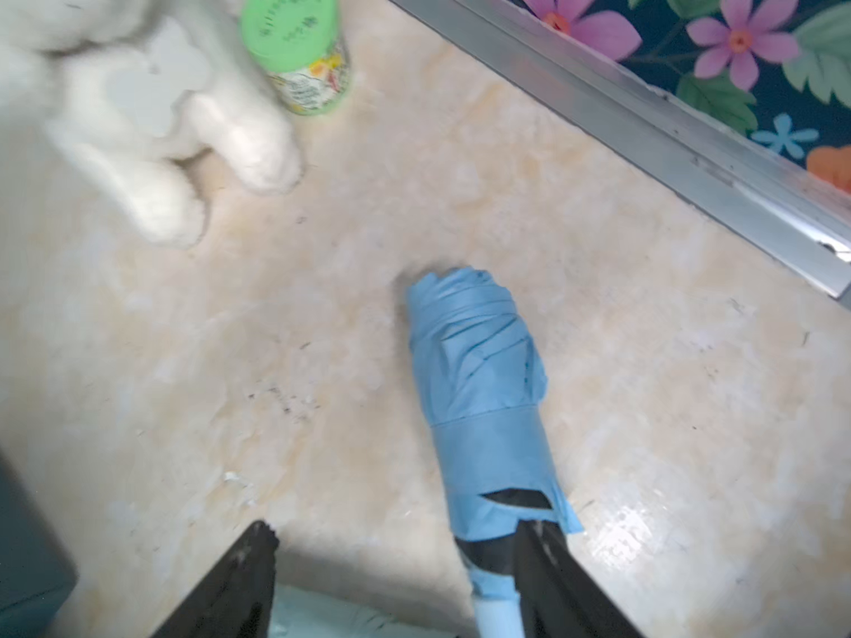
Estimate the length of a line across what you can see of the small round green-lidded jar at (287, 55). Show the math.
Physical span ≈ 6.0 cm
Edges: (256, 61), (343, 46)
Span in pixels = √((343 - 256)² + (61 - 46)²) = 88 px
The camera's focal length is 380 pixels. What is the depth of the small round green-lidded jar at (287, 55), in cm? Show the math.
Distance from the camera = focal length · physical span / span in pixels = 380 · 6.0 / 88 = 25.9 cm
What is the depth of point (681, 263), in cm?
22.2
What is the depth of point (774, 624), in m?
0.179
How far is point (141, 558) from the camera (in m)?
0.240
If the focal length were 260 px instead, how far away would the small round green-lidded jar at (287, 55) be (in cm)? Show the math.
Distance from the camera = focal length · physical span / span in pixels = 260 · 6.0 / 88 = 17.7 cm
